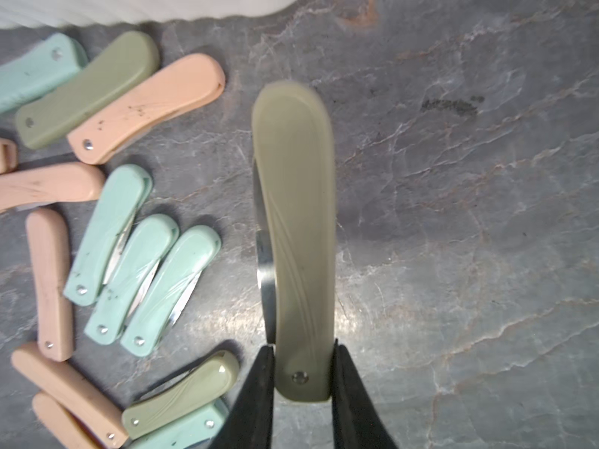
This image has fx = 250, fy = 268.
- camera range to the surface at column 164, row 389: 17.7 cm
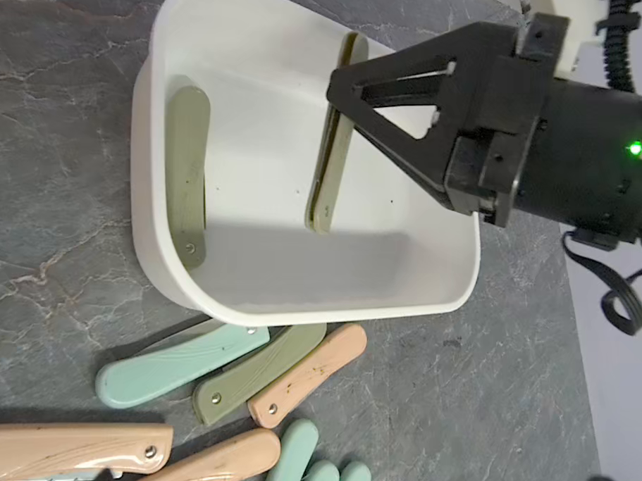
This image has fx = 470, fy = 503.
- camera range to the surface at column 406, row 262: 37.7 cm
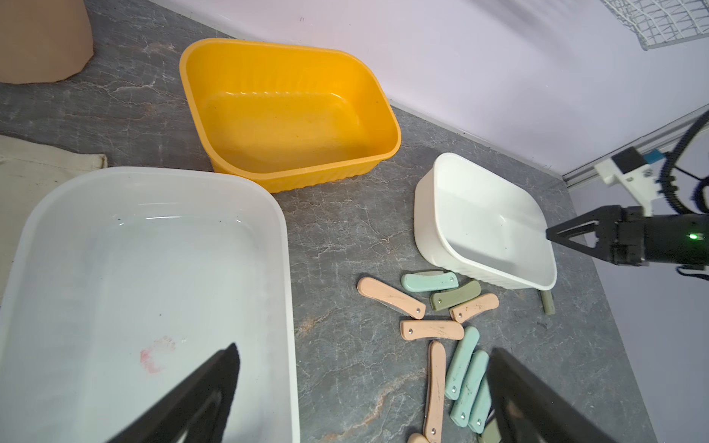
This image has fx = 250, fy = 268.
- camera range to the surface at column 63, row 404: 18.4 cm
